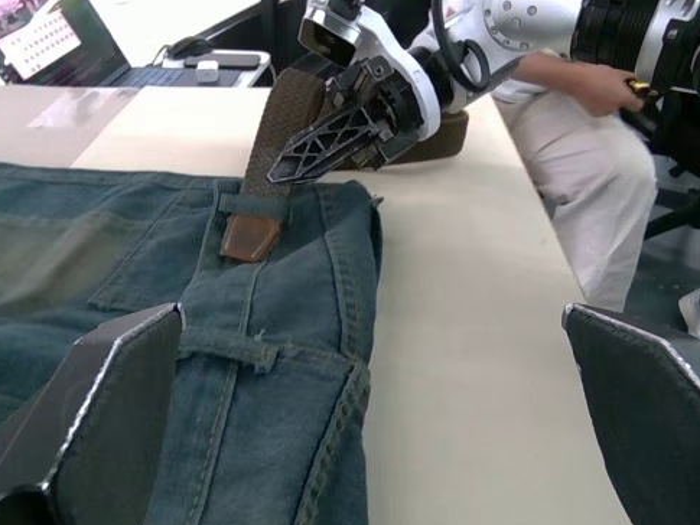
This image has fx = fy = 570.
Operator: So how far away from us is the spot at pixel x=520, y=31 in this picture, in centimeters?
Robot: 35.1
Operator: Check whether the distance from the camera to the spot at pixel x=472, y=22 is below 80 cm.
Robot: yep
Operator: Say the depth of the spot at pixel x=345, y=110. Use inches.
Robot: 14.3
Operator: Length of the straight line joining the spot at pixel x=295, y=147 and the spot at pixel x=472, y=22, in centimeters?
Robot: 13.6
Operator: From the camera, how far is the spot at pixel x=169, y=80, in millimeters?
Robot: 1085
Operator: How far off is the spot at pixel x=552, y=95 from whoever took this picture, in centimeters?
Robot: 93.3
